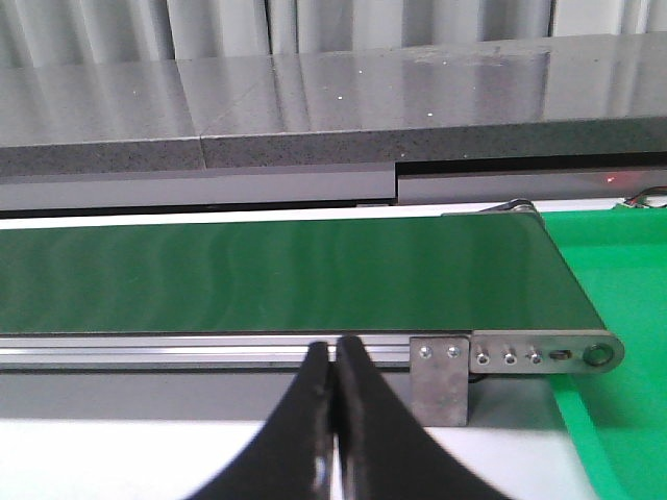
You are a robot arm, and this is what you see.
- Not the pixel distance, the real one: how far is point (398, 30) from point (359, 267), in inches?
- About 35.9 inches, straight-line.
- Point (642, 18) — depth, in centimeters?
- 107.6 centimeters from the camera.
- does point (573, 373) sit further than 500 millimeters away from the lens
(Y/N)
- N
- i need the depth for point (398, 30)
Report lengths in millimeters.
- Depth: 1130 millimeters.
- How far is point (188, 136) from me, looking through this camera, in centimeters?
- Maybe 59.4 centimeters.
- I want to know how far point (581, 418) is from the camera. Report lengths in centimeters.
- Somewhere near 28.3 centimeters.
